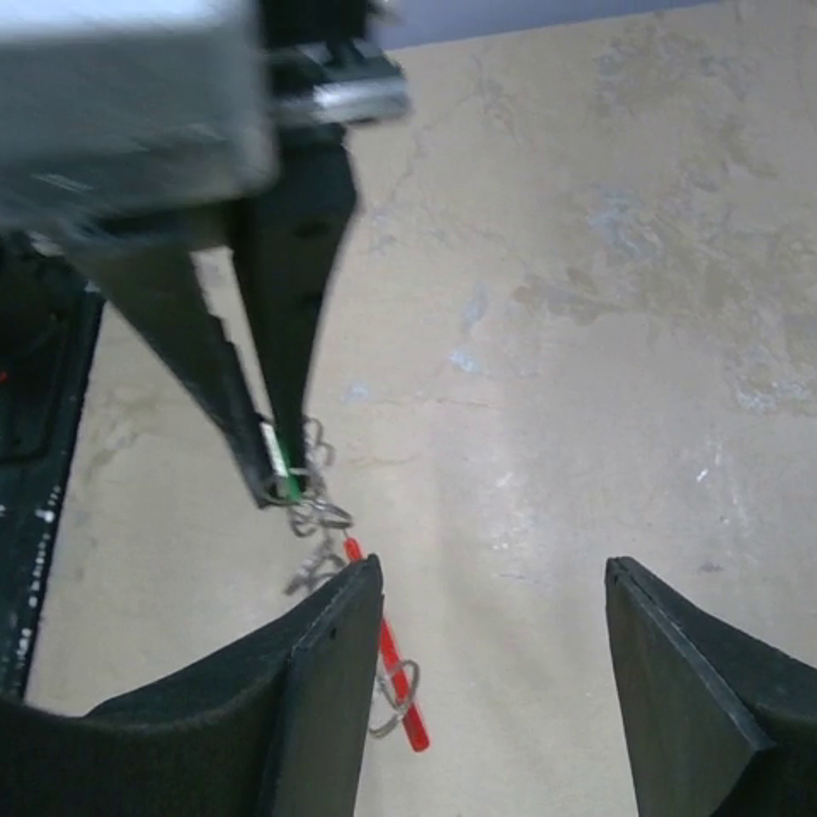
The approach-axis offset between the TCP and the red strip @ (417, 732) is 0.08 meters.
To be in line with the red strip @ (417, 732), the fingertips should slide 0.04 meters to the left.
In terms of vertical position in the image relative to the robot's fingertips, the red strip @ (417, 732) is further down.
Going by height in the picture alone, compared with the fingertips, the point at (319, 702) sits lower.
